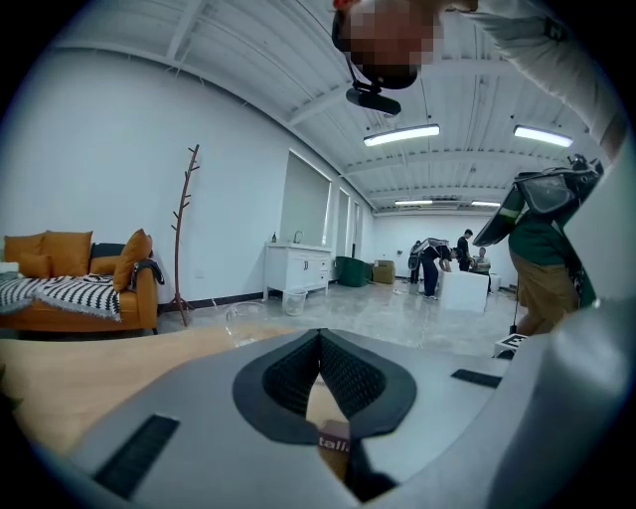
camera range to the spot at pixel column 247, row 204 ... 1.76m
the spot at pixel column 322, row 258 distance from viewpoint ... 2.35m
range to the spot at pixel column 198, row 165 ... 1.21m
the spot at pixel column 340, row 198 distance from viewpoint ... 3.81m
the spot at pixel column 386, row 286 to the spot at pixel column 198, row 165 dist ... 4.27m
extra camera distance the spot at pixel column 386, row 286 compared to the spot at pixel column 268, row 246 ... 1.65m
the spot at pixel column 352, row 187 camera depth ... 4.14m
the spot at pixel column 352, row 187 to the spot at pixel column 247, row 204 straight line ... 3.36m
